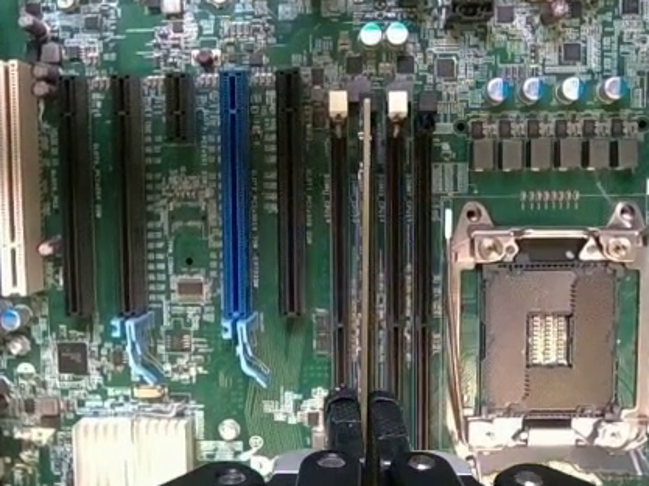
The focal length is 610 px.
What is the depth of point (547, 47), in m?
0.223
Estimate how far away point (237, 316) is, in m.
0.226
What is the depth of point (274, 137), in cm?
23.0
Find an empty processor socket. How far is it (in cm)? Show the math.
Position in the image: (543, 327)
Edges: (550, 229), (550, 447)
Size in pixels = 447 - 229 = 218 px
Physical size ≈ 8.1 cm
Distance = focal length × physical size / size in pixels = 610 × 8.1 / 218 = 22.7 cm
